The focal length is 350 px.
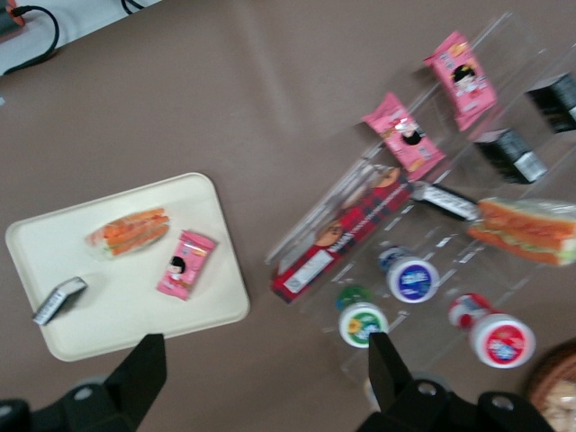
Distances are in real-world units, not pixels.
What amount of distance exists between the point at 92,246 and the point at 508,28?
2.492 ft

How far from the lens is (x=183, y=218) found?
1.915 ft

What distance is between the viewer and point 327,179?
56.8cm

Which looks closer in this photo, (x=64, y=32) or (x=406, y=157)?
(x=406, y=157)

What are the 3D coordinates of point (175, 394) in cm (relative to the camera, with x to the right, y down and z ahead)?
(-21.3, 32.8, 63.3)

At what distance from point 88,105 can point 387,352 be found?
2.039 feet

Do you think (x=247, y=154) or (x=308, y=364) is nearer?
(x=247, y=154)

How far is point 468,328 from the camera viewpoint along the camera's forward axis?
1.284 feet

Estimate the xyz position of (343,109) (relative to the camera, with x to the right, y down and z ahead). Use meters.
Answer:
(0.082, -0.171, 0.551)

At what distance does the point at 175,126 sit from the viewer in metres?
0.565

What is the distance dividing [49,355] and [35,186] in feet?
1.011

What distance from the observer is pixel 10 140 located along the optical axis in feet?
1.895

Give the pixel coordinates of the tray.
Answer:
[135,337]

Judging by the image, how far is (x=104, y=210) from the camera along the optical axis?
58.6 cm

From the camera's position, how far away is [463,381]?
2.005 feet

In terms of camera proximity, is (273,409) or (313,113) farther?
(273,409)

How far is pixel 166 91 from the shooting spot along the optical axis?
55.7 centimetres

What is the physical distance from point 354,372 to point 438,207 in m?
0.349
